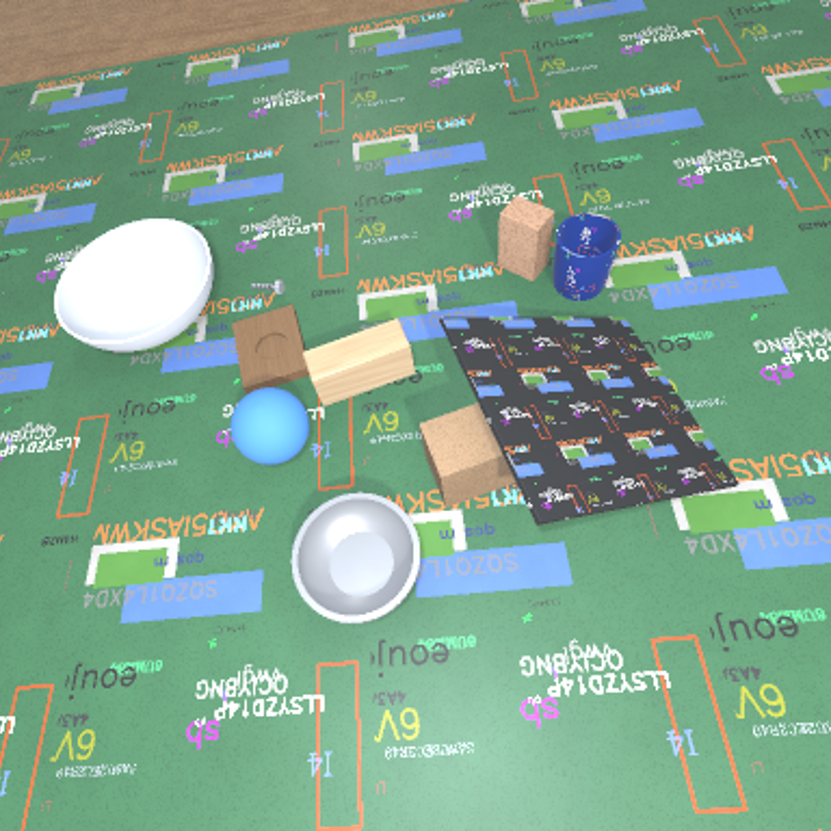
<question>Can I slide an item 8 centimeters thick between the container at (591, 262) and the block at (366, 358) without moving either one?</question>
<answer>Yes.</answer>
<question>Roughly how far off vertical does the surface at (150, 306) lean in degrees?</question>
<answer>Approx. 90°.</answer>
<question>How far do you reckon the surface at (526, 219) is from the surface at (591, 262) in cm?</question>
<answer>Approx. 7 centimeters.</answer>
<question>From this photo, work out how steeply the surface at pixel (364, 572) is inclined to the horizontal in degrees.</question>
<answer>Approx. 0°.</answer>
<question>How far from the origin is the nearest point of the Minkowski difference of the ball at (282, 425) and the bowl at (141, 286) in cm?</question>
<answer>Approx. 11 centimeters.</answer>
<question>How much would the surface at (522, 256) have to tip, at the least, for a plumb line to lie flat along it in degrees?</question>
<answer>Approx. 0°.</answer>
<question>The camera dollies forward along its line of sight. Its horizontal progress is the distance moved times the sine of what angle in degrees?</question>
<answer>Approx. 29°.</answer>
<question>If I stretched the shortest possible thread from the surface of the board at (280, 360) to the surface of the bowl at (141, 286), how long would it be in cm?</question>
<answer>Approx. 3 centimeters.</answer>
